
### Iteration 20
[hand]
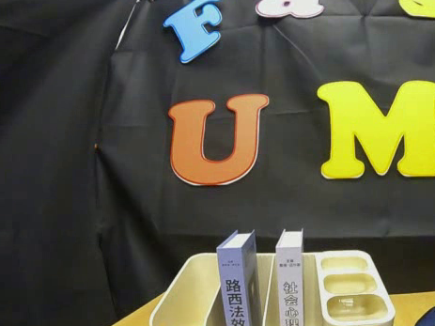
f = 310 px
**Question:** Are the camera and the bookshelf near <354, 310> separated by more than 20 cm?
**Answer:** Yep

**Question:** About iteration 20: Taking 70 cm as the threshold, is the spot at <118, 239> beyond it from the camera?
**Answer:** Yep

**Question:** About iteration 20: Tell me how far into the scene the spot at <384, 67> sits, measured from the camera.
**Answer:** That's 70 cm.


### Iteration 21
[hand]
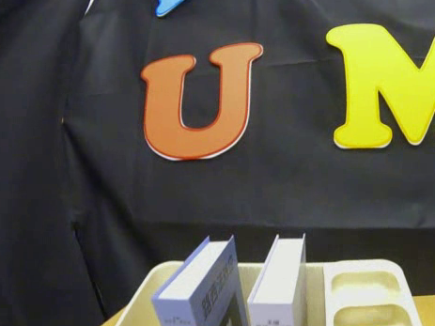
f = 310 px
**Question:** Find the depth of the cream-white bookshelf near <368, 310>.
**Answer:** About 25 cm from the camera.

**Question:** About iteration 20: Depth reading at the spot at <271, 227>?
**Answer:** Estimated at 74 cm.

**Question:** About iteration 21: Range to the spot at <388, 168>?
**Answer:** It's 50 cm away.


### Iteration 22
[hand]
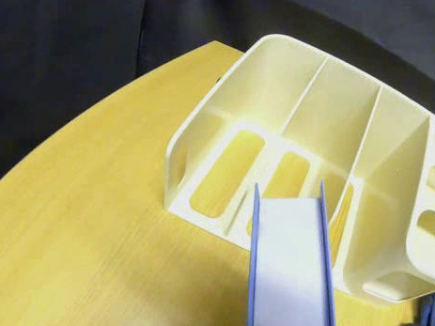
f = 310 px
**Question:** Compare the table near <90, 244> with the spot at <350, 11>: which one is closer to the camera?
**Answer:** Looks like the table near <90, 244>.

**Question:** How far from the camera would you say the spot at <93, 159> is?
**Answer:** About 42 cm from the camera.

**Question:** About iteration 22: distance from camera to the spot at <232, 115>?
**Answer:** Maybe 43 cm.

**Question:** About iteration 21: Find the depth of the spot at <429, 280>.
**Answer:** Estimated at 44 cm.

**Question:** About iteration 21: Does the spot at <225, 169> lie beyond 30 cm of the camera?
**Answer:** Yep

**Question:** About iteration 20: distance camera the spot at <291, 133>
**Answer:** I'd estimate 77 cm.

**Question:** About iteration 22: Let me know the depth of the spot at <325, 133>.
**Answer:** Around 42 cm.

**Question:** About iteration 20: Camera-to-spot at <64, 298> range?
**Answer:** 73 cm from the camera.

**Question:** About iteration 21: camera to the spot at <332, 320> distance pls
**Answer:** It's roughly 25 cm from the lens.

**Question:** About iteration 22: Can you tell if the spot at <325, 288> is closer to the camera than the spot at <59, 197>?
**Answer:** Yep

